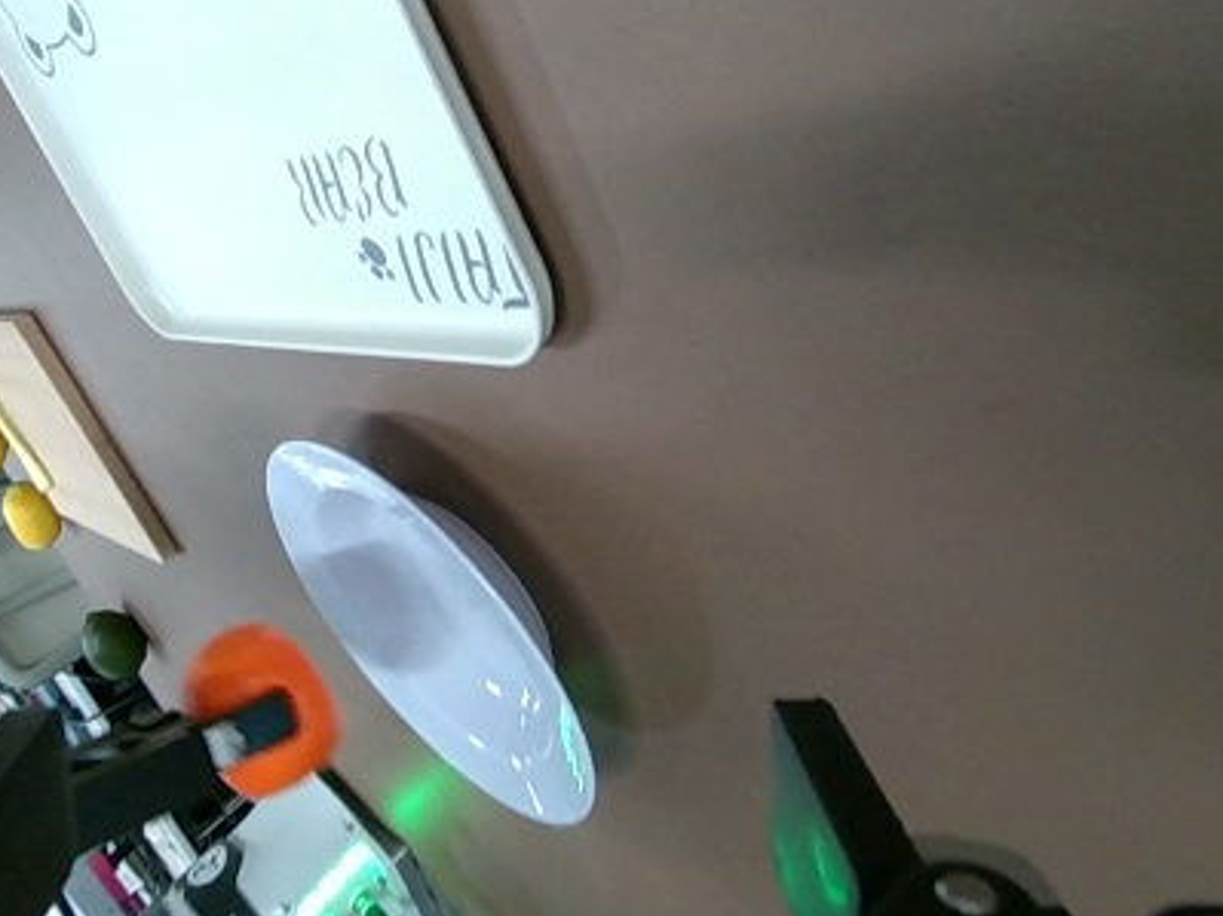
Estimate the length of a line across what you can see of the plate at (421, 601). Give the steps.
Actual size ≈ 20.8 cm
Edges: (297, 442), (587, 814)
Size in the image = √((587 - 297)² + (814 - 442)²) = 472 px
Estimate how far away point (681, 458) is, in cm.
38.8
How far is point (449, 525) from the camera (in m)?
0.521
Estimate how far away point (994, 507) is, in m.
0.298
